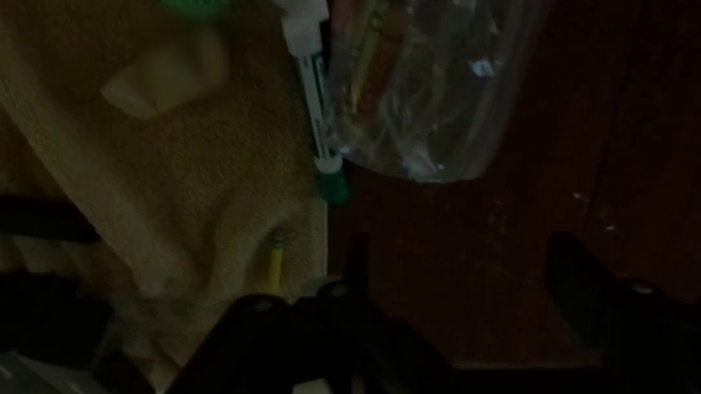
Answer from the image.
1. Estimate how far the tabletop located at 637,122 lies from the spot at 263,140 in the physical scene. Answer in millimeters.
around 211 millimeters
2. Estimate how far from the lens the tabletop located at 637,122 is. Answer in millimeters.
around 259 millimeters
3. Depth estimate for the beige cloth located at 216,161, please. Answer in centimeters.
around 28.2 centimeters
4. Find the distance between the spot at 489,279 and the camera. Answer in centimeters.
around 35.4 centimeters
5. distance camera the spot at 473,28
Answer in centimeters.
around 20.7 centimeters
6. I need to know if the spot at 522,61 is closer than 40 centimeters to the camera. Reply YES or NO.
YES
